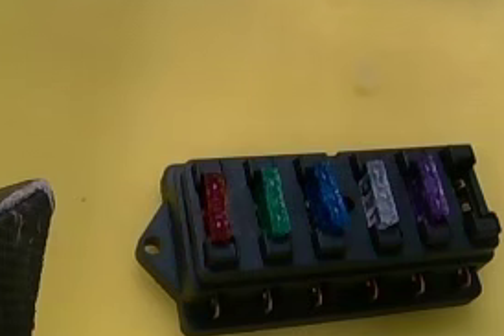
[request] How far should the jaws open to grab the black rectangular fuse box? A rough figure will do.
[reply] 5 centimetres.
[request] How long is the black rectangular fuse box in reality? A rough figure will do.
[reply] 10 centimetres.
[request] How long would a straight line from the small purple plastic fuse near (427, 188) to the black rectangular fuse box near (256, 243) be? A rough figure will do.
[reply] 5 centimetres.
[request] Find the distance between the black rectangular fuse box and the camera. A rough figure will do.
[reply] 19 centimetres.
